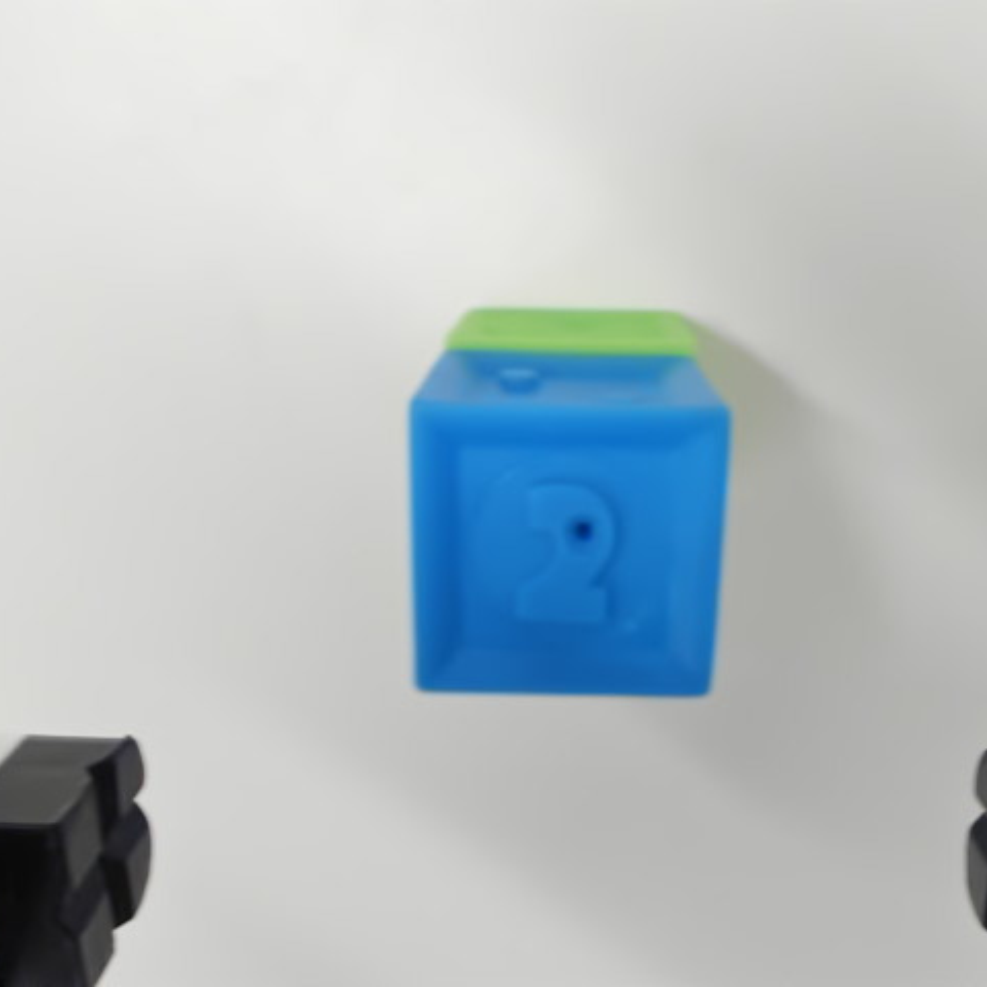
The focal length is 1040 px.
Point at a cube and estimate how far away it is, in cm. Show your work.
Position in the image: (572, 430)
Opposite edges: (414, 502), (722, 502)
Apparent size = 722 - 414 = 308 px
Actual size ≈ 5.2 cm
Depth = focal length * actual size / apparent size = 1040 * 5.2 / 308 = 17.6 cm
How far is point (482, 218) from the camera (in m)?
0.26
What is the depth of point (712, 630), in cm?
18.5
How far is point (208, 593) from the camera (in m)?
0.29
